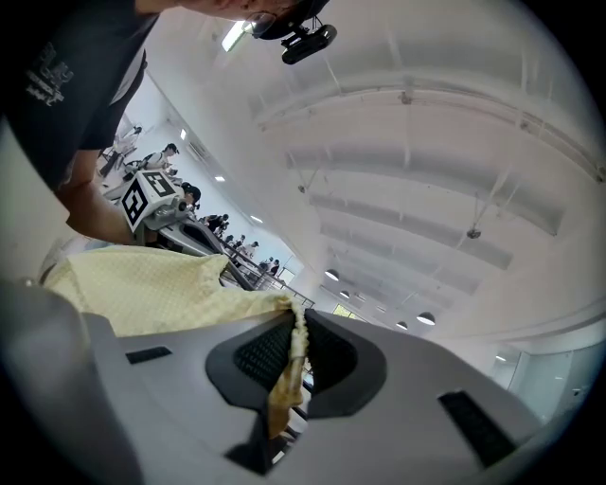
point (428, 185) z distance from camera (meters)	1.9
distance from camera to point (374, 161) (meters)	2.2
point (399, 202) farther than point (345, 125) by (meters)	0.6
